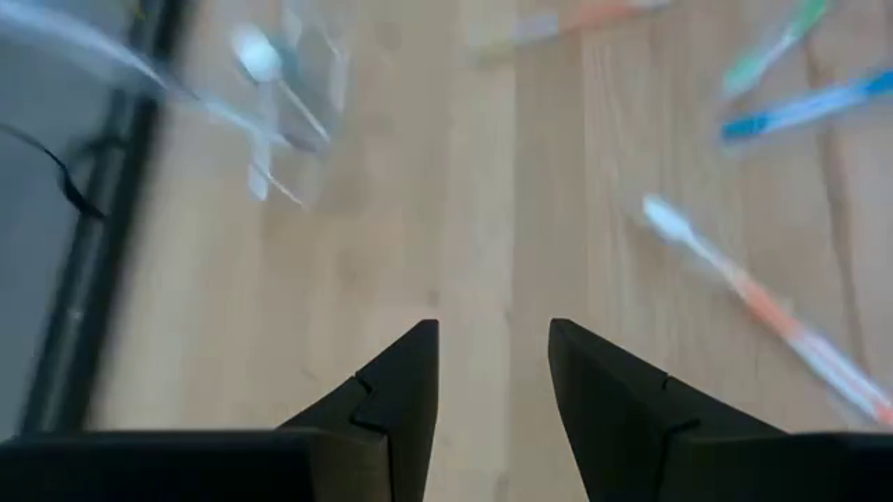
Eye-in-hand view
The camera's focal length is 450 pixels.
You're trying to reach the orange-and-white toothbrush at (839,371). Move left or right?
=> Right.
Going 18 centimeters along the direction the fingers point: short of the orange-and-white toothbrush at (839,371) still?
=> No.
